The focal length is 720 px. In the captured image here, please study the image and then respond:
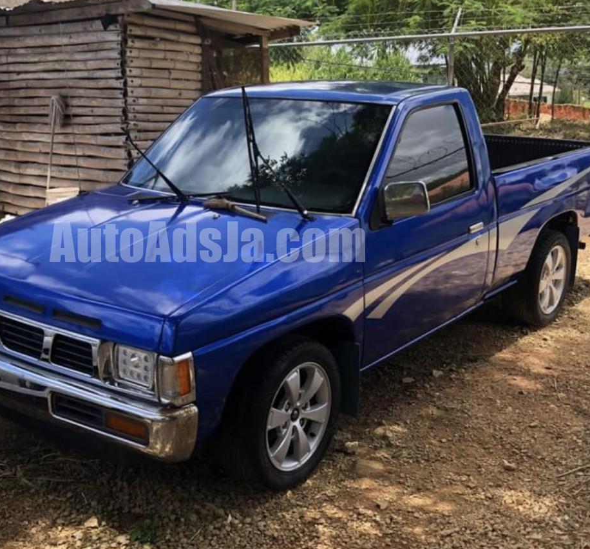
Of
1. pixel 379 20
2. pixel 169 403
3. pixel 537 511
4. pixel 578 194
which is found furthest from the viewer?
pixel 379 20

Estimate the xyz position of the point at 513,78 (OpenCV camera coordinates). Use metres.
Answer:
(5.03, -4.53, 16.65)

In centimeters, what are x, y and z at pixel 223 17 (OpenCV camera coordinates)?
(-83, -298, 830)

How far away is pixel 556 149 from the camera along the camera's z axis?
6563mm

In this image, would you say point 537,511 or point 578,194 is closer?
point 537,511

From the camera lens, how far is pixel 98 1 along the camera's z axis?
24.9 ft

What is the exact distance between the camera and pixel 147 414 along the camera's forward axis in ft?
9.19

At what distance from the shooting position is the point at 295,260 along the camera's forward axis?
130 inches

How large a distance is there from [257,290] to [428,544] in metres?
1.34

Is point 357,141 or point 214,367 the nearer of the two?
point 214,367

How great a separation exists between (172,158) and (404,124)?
4.59 ft

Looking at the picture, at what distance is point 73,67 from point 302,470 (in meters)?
6.35

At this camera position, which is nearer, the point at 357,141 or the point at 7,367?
the point at 7,367

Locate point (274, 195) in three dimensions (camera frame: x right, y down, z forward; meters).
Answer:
(-0.11, -0.43, 3.86)

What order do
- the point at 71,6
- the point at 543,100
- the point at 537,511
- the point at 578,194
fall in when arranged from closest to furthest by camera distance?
1. the point at 537,511
2. the point at 578,194
3. the point at 71,6
4. the point at 543,100

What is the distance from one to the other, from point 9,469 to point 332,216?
2.06 meters

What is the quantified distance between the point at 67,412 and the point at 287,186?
1.65m

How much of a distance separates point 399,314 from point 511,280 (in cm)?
183

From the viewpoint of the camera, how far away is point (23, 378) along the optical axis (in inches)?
121

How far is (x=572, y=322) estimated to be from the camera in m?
6.10

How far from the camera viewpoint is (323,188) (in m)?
3.86

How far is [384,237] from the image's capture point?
379 cm

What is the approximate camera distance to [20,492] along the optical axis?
3.42 metres
